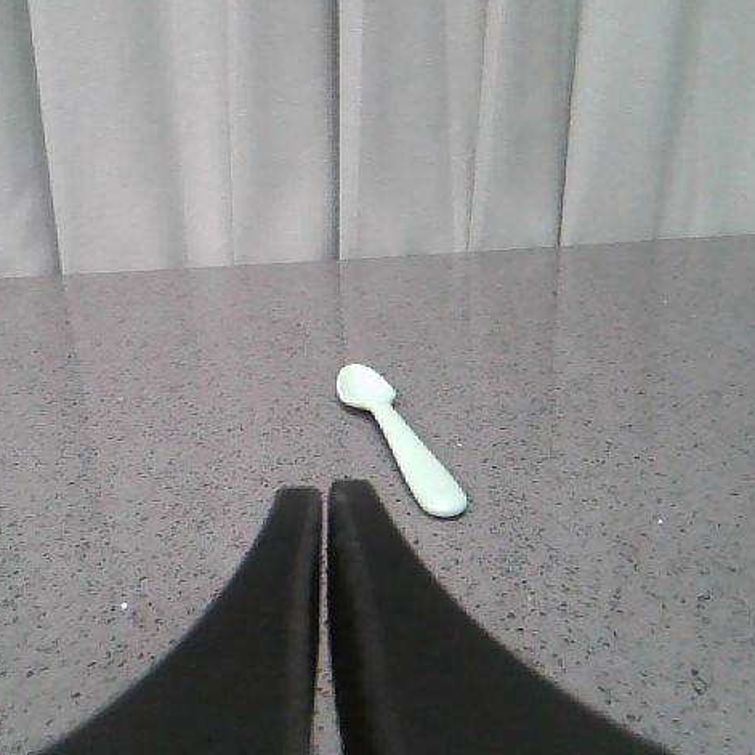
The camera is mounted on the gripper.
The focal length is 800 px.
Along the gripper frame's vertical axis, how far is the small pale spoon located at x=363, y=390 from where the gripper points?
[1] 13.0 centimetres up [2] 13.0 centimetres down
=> 2
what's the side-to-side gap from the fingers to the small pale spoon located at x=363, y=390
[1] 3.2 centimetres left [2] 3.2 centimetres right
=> 2
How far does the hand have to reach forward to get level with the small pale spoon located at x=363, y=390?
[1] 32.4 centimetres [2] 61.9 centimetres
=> 1
